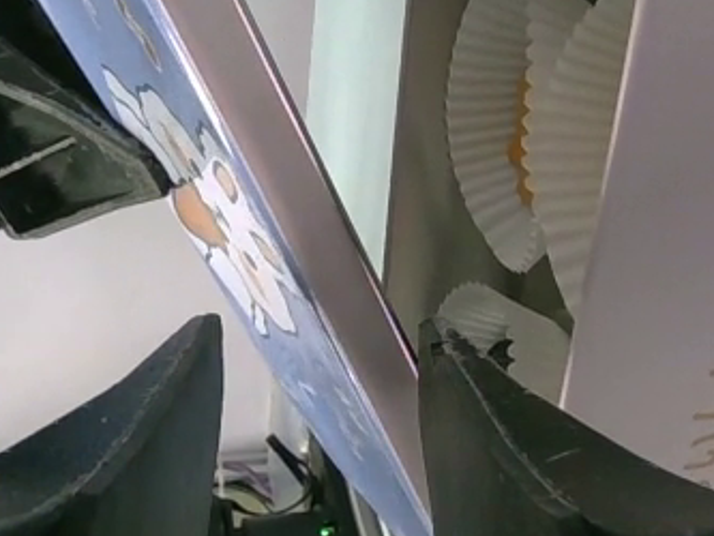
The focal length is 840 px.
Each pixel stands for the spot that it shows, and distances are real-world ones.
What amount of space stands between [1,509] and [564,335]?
0.642 ft

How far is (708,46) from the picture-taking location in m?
0.127

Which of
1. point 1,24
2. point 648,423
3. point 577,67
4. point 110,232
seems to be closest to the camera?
point 648,423

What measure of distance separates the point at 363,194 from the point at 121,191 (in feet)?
0.835

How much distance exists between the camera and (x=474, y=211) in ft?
0.816

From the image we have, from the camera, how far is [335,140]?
0.565 m

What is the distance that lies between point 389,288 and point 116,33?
0.447ft

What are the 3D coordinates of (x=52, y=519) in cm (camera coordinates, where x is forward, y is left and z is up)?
(6.3, 2.3, -1.9)

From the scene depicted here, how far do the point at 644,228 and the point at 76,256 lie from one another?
65.5 cm

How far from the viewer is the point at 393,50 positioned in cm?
42.6

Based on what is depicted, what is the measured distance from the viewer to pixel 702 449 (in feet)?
0.537

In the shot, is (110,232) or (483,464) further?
(110,232)

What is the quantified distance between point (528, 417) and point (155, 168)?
0.157 meters

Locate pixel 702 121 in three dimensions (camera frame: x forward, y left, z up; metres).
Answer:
(0.133, -0.054, 0.023)

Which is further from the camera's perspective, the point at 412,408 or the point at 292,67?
the point at 292,67

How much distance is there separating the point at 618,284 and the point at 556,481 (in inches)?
2.82

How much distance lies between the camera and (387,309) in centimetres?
15.4

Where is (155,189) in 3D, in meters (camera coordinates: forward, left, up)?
(0.232, 0.056, 0.022)

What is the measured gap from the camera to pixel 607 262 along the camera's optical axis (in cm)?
14.0

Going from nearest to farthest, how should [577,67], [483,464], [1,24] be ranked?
[483,464] < [577,67] < [1,24]

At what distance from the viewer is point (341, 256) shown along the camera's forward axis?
0.481 ft

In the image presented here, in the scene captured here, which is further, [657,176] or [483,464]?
[657,176]

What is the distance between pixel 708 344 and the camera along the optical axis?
0.501 feet
